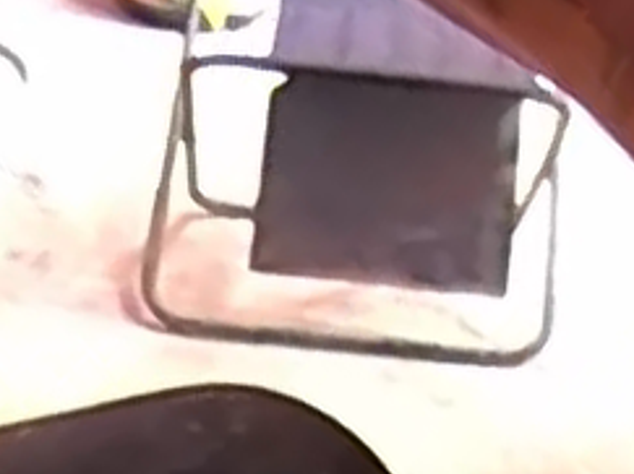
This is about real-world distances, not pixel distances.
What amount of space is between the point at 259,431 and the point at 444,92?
96.0cm

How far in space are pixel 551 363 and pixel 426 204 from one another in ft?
0.612

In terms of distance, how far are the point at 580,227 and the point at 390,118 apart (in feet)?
0.675

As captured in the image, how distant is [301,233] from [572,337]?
26.7cm

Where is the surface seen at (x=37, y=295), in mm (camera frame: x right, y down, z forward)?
(-259, 54, 1542)

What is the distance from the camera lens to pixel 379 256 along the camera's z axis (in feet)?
5.006

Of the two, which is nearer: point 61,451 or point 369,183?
point 61,451

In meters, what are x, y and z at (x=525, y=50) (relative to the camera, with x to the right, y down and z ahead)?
(0.044, -0.039, 0.346)

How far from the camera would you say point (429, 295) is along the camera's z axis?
1.556 meters

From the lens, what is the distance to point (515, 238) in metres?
1.549

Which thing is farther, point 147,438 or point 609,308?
point 609,308

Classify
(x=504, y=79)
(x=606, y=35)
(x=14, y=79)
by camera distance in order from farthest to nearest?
(x=14, y=79) → (x=504, y=79) → (x=606, y=35)

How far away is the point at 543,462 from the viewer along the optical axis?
139.3cm

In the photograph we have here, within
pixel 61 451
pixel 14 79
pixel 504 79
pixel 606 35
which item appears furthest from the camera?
pixel 14 79

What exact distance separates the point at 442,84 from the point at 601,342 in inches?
10.90

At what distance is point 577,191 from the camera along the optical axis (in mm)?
1531

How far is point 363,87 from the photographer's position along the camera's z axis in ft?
4.803

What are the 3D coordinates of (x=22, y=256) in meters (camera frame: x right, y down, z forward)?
(-0.285, 0.019, 1.609)

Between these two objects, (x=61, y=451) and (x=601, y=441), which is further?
(x=601, y=441)

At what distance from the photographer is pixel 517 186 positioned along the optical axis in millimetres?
1505

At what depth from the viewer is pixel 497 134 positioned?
57.12 inches

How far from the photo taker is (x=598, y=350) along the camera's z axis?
58.70 inches

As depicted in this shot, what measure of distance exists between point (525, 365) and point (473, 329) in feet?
0.199
